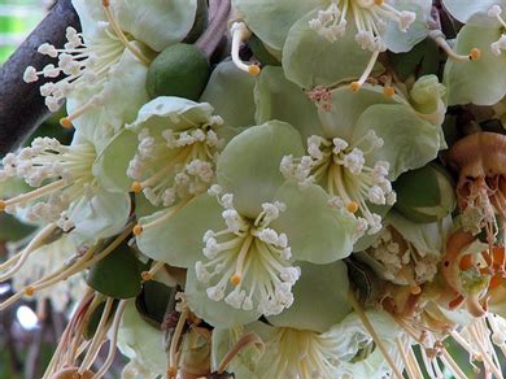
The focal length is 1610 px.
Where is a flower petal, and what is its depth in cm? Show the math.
Pixel: (257, 164)
Edge pixels: (234, 204), (283, 122)
Span in pixels = √((283 - 234)² + (204 - 122)²) = 96 px
Real span ≈ 2.6 cm
Distance = focal length × real span / span in pixels = 1610 × 2.6 / 96 = 43.6 cm
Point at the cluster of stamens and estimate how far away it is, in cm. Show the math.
Pixel: (249, 261)
Edge pixels: (227, 194), (265, 313)
Span in pixels = √((265 - 227)² + (313 - 194)²) = 125 px
Real span ≈ 3.5 cm
Distance = focal length × real span / span in pixels = 1610 × 3.5 / 125 = 45.1 cm
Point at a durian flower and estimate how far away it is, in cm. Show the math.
Pixel: (249, 230)
Edge pixels: (187, 284), (317, 186)
Span in pixels = √((317 - 187)² + (284 - 186)²) = 163 px
Real span ≈ 4.5 cm
Distance = focal length × real span / span in pixels = 1610 × 4.5 / 163 = 44.4 cm
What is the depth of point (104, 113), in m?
0.47
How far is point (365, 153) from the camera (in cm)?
44.8
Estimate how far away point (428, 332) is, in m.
0.51
